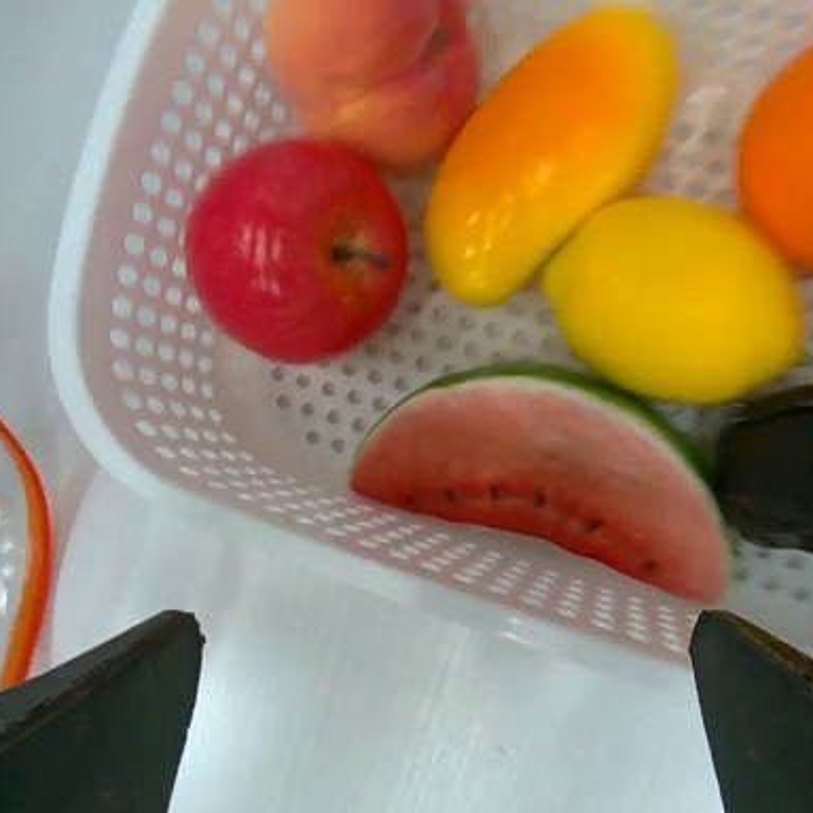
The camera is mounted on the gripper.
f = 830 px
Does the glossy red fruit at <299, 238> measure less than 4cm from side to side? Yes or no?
no
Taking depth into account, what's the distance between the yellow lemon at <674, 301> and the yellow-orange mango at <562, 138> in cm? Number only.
7.0
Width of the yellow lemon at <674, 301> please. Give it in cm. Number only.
7.2
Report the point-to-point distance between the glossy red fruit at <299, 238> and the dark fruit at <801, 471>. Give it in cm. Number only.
18.3
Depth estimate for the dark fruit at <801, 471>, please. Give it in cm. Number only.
26.6
